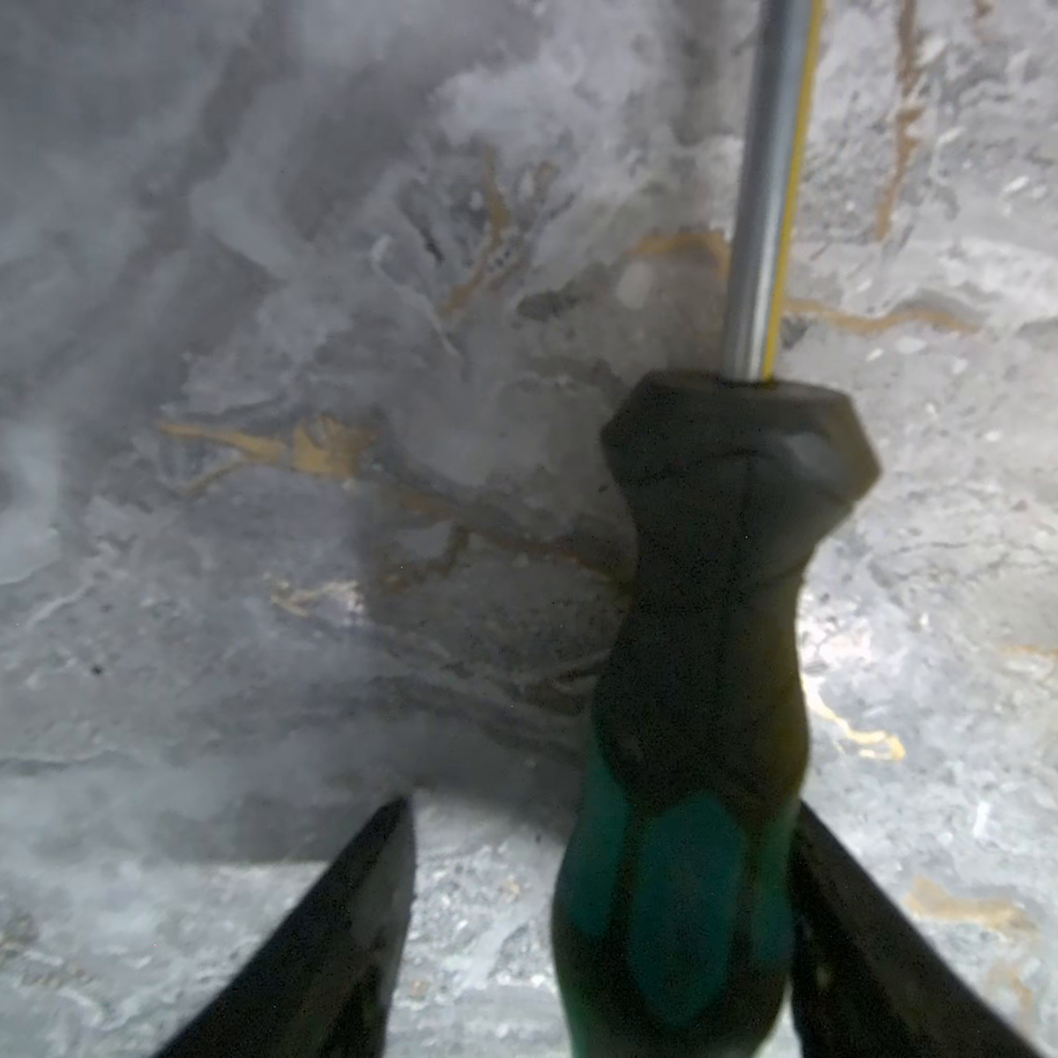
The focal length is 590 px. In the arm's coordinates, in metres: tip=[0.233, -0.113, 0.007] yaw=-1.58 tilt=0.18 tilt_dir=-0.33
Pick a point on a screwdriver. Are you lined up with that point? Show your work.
Screwdriver: pixel (665, 923)
Spot straight below the gripper: (594, 848)
Gap right in the picture: about 0.007 m
Gap up in the picture: about 0.013 m (as if seen from straight overhead; perspective puts the point's pixel below the landing spot)
Picture right, in the arm's axes = (cos(yaw), sin(yaw)) = (cos(-1.58), sin(-1.58)) = (-0.009, -1.000)
Picture up, in the arm's axes = (-sin(yaw), cos(yaw)) = (1.000, -0.009)
Move = gap right * picture right + gap up * picture up = 0.007 * (-0.009, -1.000) + 0.013 * (1.000, -0.009) = (0.013, -0.007) m
Goal = tip + move = (0.233, -0.113) + (0.013, -0.007) = (0.246, -0.120) m
Length of the move = sqrt(0.013^2 + (-0.007)^2) = 0.015 m
Lined up (within 0.02 m)? 0.015 < 0.02, so yes
